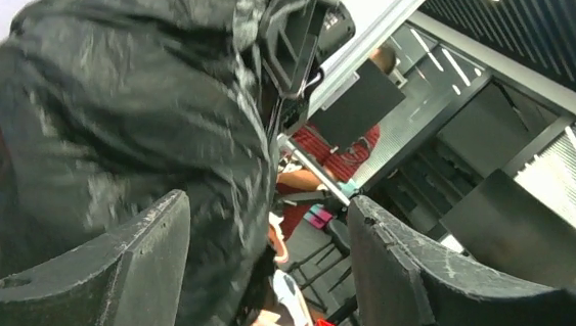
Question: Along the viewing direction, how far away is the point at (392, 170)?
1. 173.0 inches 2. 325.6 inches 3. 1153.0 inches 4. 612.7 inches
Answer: 1

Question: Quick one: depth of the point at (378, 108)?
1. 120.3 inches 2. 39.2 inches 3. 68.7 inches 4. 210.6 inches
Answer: 2

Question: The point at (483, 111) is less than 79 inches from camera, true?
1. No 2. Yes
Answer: 1

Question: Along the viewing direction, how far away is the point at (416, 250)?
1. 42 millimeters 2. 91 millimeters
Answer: 2

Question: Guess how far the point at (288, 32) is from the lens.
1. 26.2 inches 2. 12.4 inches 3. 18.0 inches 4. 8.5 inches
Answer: 2

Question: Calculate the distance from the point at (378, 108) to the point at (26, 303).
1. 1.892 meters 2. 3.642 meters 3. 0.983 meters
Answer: 3

